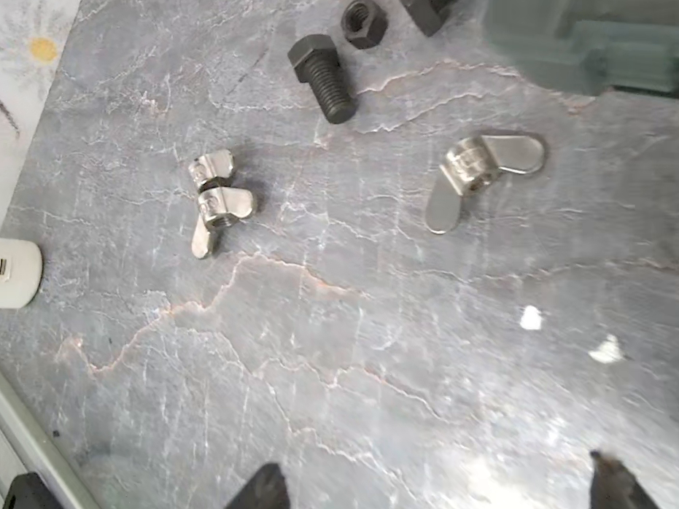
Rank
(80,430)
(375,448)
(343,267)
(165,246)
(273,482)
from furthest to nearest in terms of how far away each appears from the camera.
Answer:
(80,430)
(165,246)
(343,267)
(375,448)
(273,482)

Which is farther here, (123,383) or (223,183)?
(123,383)

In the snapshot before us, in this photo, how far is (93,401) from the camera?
369mm

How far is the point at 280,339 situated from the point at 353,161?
0.093 m

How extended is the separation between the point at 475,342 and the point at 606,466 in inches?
4.46

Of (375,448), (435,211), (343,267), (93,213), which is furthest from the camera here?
(93,213)

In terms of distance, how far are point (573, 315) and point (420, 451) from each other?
0.274ft

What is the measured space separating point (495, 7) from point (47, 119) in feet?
1.425

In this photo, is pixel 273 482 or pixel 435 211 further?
pixel 435 211

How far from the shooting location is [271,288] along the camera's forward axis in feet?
0.907

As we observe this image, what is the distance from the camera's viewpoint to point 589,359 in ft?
0.553

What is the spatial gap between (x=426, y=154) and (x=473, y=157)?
0.035 metres

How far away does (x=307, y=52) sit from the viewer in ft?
0.807

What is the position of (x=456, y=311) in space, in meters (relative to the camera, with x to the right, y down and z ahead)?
(0.051, 0.022, 0.205)

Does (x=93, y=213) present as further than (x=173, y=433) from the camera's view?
Yes

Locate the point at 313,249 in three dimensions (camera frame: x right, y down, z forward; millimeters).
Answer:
(-10, -4, 260)

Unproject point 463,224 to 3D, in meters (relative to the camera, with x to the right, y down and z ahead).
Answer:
(0.055, -0.012, 0.207)

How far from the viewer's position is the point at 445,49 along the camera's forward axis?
221 mm

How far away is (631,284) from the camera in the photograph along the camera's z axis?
0.161m

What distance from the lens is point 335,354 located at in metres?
0.244

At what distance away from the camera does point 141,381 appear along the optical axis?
339mm

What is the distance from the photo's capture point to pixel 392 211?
0.231m

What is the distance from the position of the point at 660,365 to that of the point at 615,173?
2.57 inches
